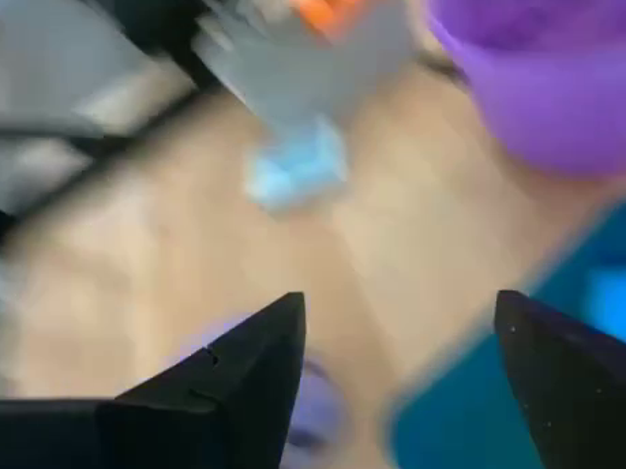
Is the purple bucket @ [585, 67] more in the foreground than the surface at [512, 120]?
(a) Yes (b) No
a
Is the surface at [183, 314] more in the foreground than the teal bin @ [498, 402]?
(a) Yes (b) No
b
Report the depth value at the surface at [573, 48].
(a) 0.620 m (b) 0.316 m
b
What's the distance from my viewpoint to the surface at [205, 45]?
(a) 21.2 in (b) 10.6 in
a
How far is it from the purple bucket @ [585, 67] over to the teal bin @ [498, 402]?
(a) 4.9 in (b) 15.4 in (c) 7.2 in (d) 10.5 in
c
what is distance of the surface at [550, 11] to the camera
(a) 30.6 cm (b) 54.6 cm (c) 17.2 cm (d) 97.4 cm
a
